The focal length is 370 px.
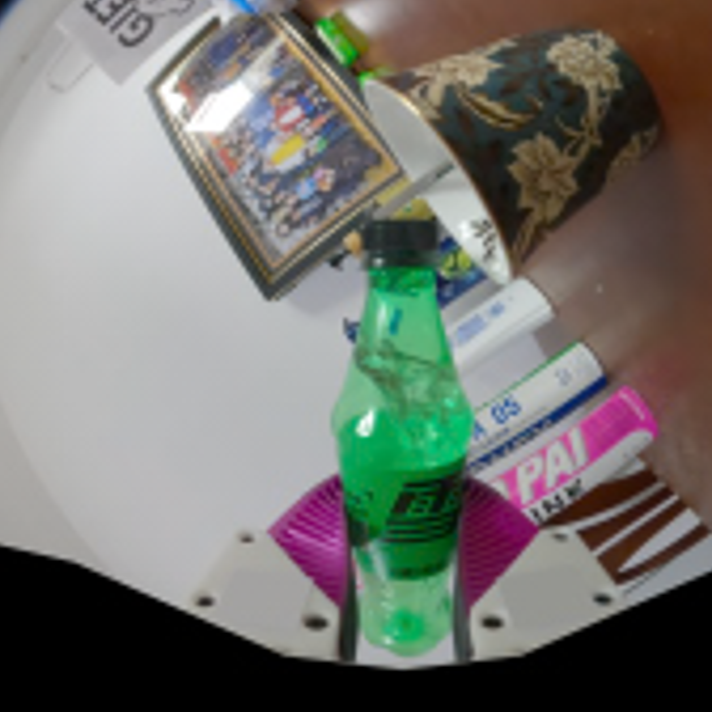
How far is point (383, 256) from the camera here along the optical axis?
0.340ft

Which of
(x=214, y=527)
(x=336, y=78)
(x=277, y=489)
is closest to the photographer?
(x=336, y=78)

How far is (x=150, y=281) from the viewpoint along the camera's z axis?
723mm

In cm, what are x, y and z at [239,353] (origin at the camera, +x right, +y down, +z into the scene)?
(-23.7, -0.2, 72.6)

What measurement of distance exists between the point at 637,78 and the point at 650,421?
0.31m

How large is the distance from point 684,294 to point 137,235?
3.009 feet

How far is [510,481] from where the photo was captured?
0.32 meters

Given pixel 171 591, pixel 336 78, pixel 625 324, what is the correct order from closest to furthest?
pixel 625 324, pixel 336 78, pixel 171 591

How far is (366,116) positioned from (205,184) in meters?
0.32

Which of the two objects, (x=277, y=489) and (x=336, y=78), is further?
(x=277, y=489)

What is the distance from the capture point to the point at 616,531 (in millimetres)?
550

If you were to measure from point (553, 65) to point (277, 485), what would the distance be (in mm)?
843

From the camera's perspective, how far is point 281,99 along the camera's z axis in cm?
52.5

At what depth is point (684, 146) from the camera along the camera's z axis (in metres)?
0.08

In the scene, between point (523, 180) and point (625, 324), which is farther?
point (625, 324)

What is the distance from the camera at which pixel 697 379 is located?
15.9 centimetres

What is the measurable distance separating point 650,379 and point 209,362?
74.8 centimetres

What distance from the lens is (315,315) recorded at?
684 mm

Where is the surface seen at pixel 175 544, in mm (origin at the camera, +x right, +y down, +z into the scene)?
(-564, 573, 914)

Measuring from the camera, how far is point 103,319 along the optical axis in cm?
76.8

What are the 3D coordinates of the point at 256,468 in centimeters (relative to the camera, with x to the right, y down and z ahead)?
(-22.7, 25.1, 78.6)

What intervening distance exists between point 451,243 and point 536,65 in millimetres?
381

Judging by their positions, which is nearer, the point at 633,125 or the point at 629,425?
the point at 633,125
